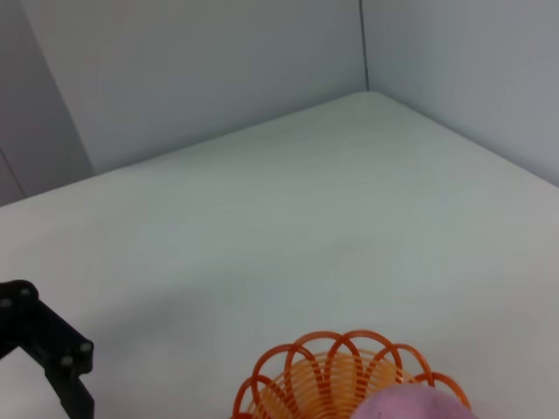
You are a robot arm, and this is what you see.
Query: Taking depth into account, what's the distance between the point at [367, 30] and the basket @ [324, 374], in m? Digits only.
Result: 0.543
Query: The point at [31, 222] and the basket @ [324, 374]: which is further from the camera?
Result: point at [31, 222]
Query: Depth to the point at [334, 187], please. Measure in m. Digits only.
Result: 0.563
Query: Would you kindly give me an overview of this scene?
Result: The photo shows a mostly empty, pale surface with plain greyish walls behind it. Part of an orange woven container with something pinkish at its front is visible at the bottom edge, and a black mechanical part, likely the gripper's, reaches in at the lower left.
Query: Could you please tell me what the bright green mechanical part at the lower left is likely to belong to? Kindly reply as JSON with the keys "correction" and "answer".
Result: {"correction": "The mechanical part at the lower left is black, not bright green.", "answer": "It likely belongs to the gripper that carries the camera."}
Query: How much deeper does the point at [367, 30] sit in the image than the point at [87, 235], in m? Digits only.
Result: 0.164
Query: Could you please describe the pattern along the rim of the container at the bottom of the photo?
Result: Its rim is made of a row of overlapping, rounded loops.
